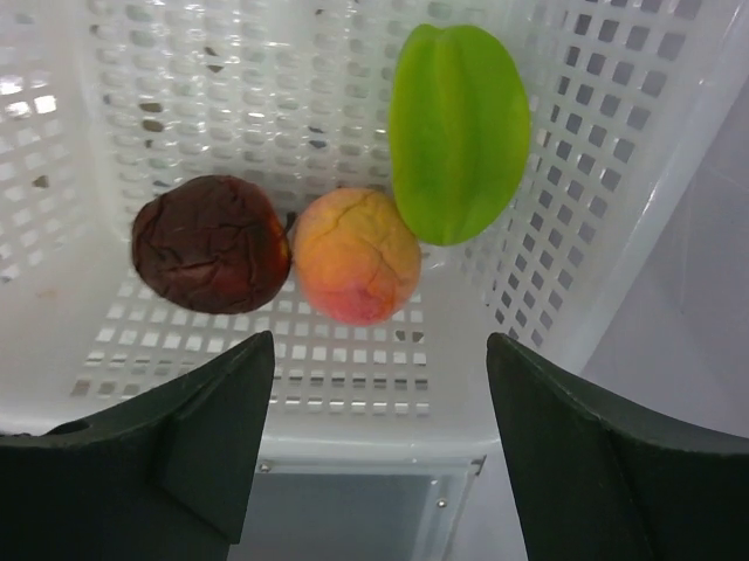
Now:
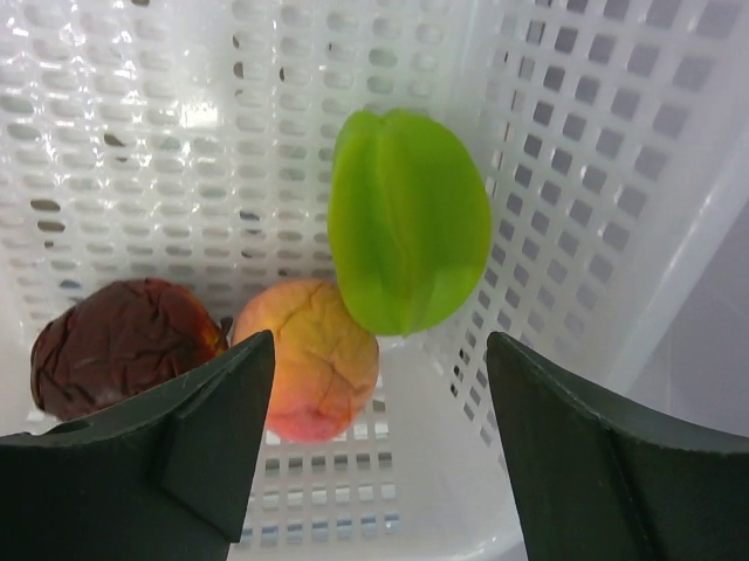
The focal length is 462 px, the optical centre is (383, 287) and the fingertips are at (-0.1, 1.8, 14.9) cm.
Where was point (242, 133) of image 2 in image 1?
[318, 50]
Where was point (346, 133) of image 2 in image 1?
[408, 43]
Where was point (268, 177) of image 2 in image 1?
[336, 93]
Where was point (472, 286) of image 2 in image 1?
[507, 200]
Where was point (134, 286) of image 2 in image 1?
[217, 178]
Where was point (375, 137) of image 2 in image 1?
[434, 41]
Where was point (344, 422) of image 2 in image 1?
[387, 307]
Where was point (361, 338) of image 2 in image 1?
[407, 237]
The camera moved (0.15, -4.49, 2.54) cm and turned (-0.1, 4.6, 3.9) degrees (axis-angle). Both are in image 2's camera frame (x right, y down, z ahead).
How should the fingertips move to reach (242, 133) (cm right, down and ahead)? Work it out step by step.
Same point in image 1: (318, 50)
Lens distortion: small
With the camera's turn undone = (318, 50) rotated by (0.1, -4.6, -3.9) degrees = (263, 51)
Shift in y = 51 - 133 = -82 px
Pixels from centre = 51 - 287 = -236 px
Depth = (focal length × move down - pixels from centre × move ahead) / shift = (462 × (-4.49) - (-236) × 2.54) / (-82) = (-2074.38 - (-599.44)) / (-82) = -1474.94 / (-82) = 18.0 cm
Right of the camera = (x - centre x) × depth / focal length = (242 - 383) × 18.0 / 462 = -5.5 cm
Down from the camera = (y - centre y) × depth / focal length = (133 - 287) × 18.0 / 462 = -6.0 cm
Offset = (right, down, depth) - fingertips = (-5.5, -6.0, 18.0) - (-0.1, 1.8, 14.9) = (-5.4, -7.8, 3.1) cm
Between the fingers? no
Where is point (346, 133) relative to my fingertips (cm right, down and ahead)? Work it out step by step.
Same point in image 1: (408, 43)
Lens distortion: small
With the camera's turn undone = (408, 43) rotated by (0.1, -4.6, -3.9) degrees = (354, 42)
Shift in y = 42 - 133 = -91 px
Pixels from centre = 42 - 287 = -245 px
Depth = (focal length × move down - pixels from centre × move ahead) / shift = (462 × (-4.49) - (-245) × 2.54) / (-91) = (-2074.38 - (-622.3)) / (-91) = -1452.08 / (-91) = 16.0 cm
Right of the camera = (x - centre x) × depth / focal length = (346 - 383) × 16.0 / 462 = -1.3 cm
Down from the camera = (y - centre y) × depth / focal length = (133 - 287) × 16.0 / 462 = -5.3 cm
Offset = (right, down, depth) - fingertips = (-1.3, -5.3, 16.0) - (-0.1, 1.8, 14.9) = (-1.2, -7.1, 1.1) cm
Between the fingers? no
